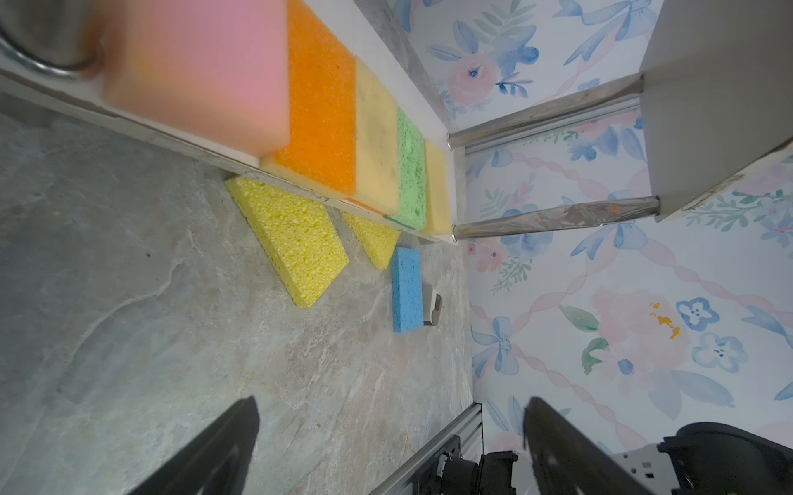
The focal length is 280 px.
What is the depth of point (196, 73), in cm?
11.7
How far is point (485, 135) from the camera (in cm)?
47.4
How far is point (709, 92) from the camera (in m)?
0.224
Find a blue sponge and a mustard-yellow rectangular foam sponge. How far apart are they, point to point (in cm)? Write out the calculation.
Blue sponge: at (406, 260), depth ≈ 44.0 cm
Mustard-yellow rectangular foam sponge: at (290, 220), depth ≈ 25.0 cm
Offset across the image ≈ 12.1 cm
Depth offset = 44.0 − 25.0 = 19.0 cm
Total distance = √(offset across the image² + depth offset²) = √(12.1² + 19.0²) = 22.5 cm
